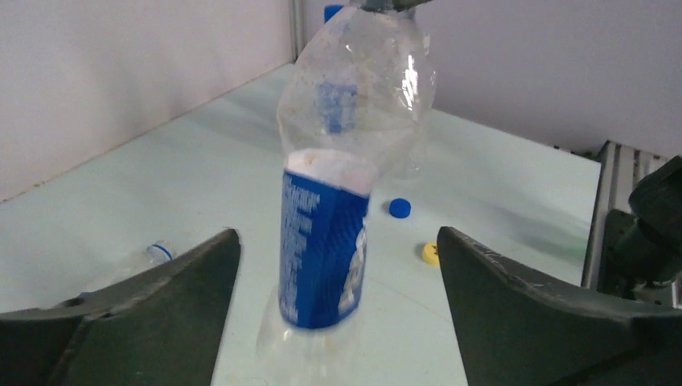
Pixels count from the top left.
Operator: Tell me, which is closer to the gripper's fingertips: the small yellow cap @ 429,253 or the blue label @ 322,252?
Options: the blue label | the small yellow cap
Robot: the blue label
Operator: So, is the small blue cap @ 399,207 currently left of my fingers?
Options: Yes | No
Robot: No
Operator: Is 11 centimeters of forward travel too little to carry the fingertips to the point where they line up with the small blue cap @ 399,207?
Options: Yes | No
Robot: Yes
